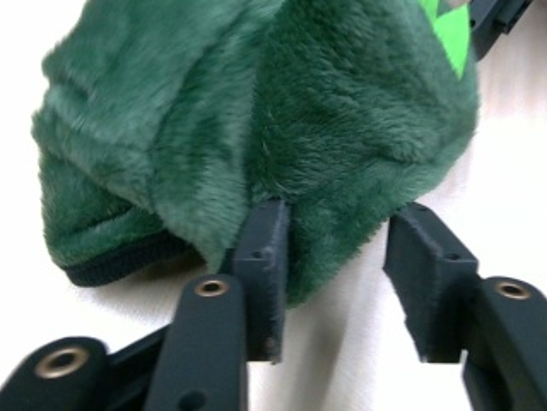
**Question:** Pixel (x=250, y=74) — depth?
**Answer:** 10.9 centimetres

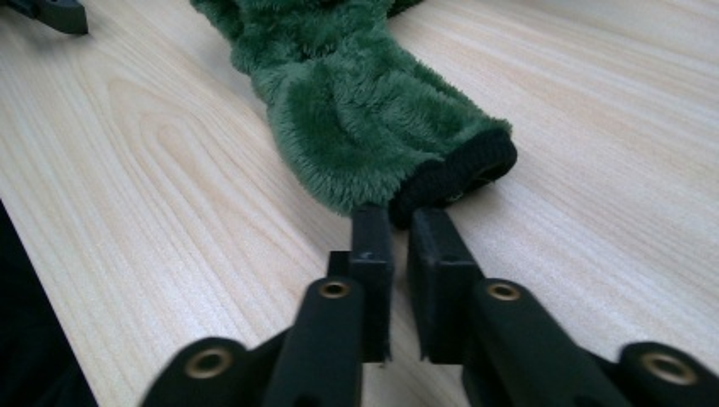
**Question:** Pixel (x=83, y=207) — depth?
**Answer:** 15.5 centimetres

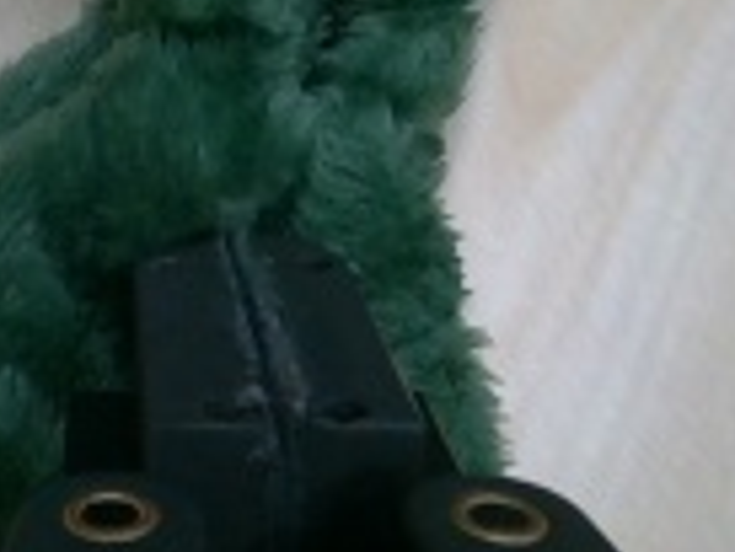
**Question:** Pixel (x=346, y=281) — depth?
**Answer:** 9.1 centimetres

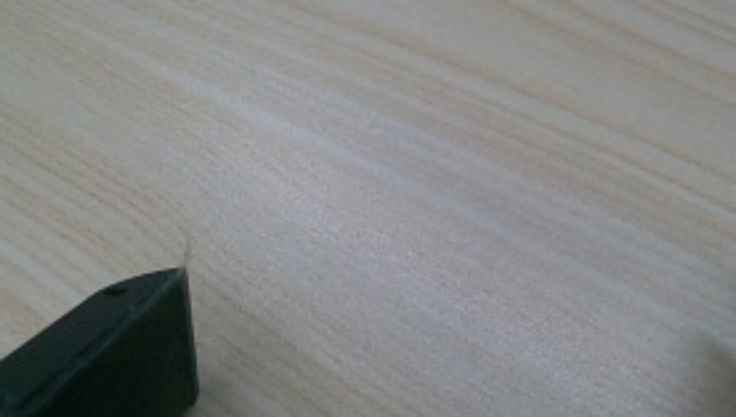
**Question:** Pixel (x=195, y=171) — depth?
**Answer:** 12.3 centimetres

